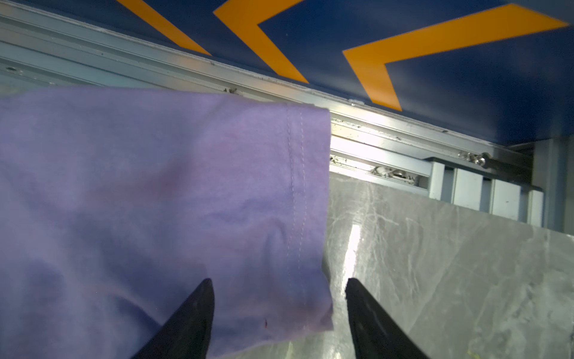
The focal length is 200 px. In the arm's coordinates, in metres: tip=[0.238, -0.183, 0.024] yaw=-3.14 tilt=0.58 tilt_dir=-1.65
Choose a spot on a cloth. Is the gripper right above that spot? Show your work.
Cloth: pixel (160, 190)
Going straight down, the gripper lands at: (277, 280)
Error right in the picture ≈ -0.060 m
Error up in the picture ≈ 0.043 m
Picture right, in the arm's axes = (cos(yaw), sin(yaw)) = (cos(-3.14), sin(-3.14)) = (-1.000, -0.002)
Picture up, in the arm's axes = (-sin(yaw), cos(yaw)) = (0.002, -1.000)
Move = error right · picture right + error up · picture up = -0.060 · (-1.000, -0.002) + 0.043 · (0.002, -1.000) = (0.060, -0.043) m
Target = tip + move = (0.238, -0.183) + (0.060, -0.043) = (0.298, -0.226) m
Length of the move = √(0.060² + (-0.043)²) = 0.074 m
Lined up (within 0.02 m)? 0.074 ≥ 0.02, so no
